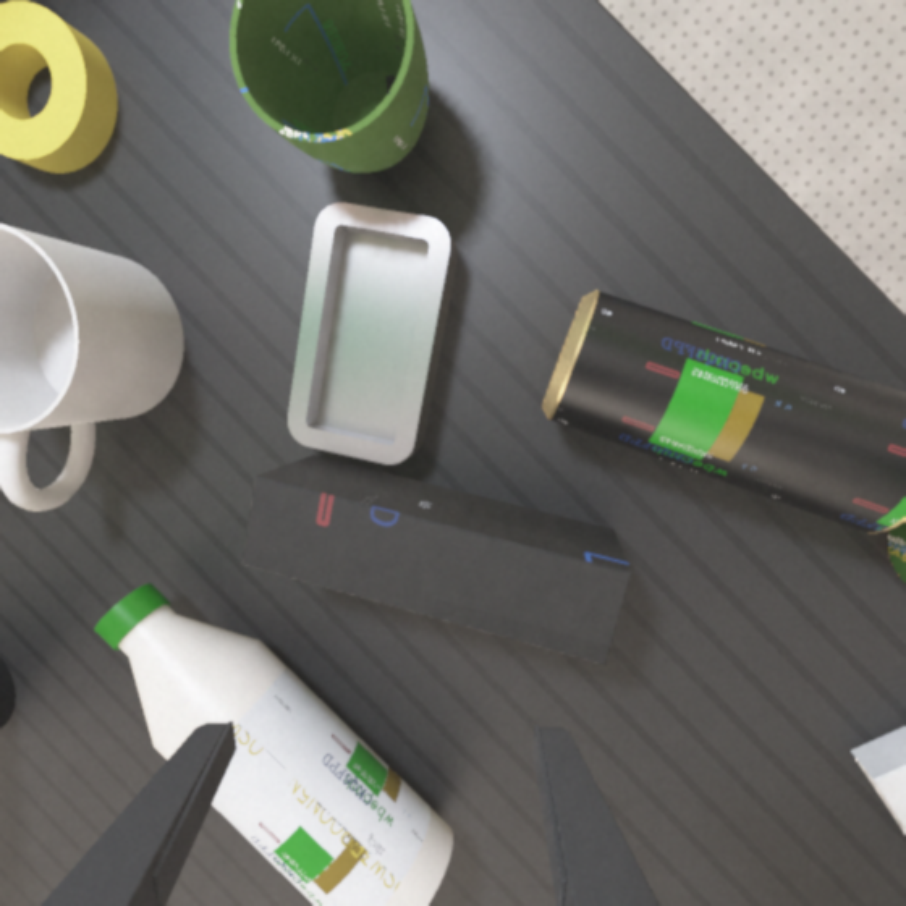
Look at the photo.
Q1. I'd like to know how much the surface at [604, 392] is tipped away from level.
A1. about 20 degrees

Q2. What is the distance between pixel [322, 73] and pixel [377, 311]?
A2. about 9.9 centimetres

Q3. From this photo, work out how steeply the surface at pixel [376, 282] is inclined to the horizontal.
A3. about 0 degrees

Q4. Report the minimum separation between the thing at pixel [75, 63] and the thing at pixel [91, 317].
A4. about 4.0 centimetres

